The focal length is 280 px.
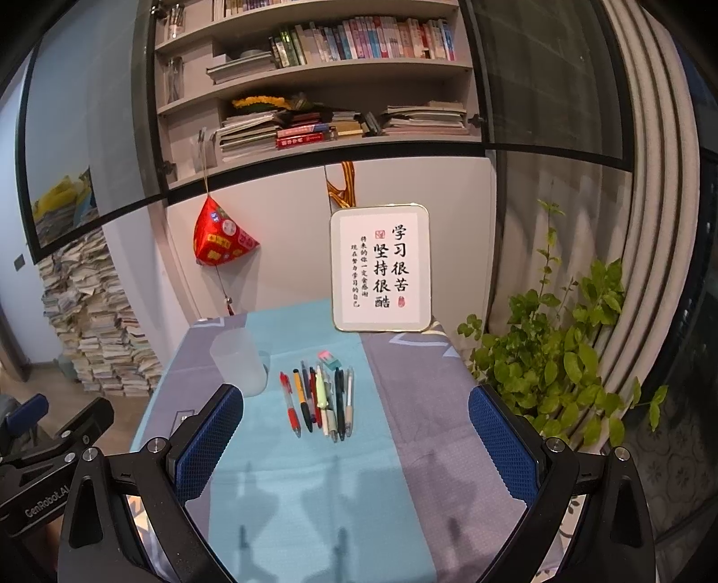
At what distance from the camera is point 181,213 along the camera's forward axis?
68.5 centimetres

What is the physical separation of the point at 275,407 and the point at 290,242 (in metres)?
0.526

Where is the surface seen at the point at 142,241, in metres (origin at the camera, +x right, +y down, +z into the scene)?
(-0.656, -0.199, 0.645)

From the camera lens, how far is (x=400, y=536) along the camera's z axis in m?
0.212

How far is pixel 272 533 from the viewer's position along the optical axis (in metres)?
0.221

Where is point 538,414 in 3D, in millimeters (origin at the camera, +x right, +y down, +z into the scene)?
(430, 256, 514)

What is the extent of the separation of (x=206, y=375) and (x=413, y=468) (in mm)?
401

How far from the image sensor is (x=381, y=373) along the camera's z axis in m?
0.435

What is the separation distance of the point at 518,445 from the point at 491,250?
93.9 cm

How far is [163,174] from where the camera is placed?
0.621 metres

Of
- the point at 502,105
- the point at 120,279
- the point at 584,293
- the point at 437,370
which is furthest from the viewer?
the point at 120,279

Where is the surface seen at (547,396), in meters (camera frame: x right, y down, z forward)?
(0.471, 0.222, 0.539)

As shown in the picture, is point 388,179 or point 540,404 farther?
point 388,179

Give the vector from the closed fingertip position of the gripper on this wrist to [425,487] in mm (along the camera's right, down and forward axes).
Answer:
(77, 171, 131)

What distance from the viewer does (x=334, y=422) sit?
0.354m

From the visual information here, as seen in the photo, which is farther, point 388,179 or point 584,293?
point 388,179

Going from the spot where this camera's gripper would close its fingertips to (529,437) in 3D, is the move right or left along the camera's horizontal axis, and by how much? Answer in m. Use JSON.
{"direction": "right", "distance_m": 0.054}

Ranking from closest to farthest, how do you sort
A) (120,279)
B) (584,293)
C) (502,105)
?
(584,293), (502,105), (120,279)

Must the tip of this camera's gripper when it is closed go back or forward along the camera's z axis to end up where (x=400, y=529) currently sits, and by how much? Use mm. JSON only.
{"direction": "forward", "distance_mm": 90}

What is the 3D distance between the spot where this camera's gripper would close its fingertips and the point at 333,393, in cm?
30.0

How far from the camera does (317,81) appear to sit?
0.685m

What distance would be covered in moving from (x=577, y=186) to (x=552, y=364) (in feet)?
1.466

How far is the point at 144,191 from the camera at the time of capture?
57.4 centimetres

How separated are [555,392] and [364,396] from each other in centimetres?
50.3

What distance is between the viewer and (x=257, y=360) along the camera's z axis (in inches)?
16.42

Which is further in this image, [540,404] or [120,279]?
[120,279]

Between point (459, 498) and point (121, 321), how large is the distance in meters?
1.301
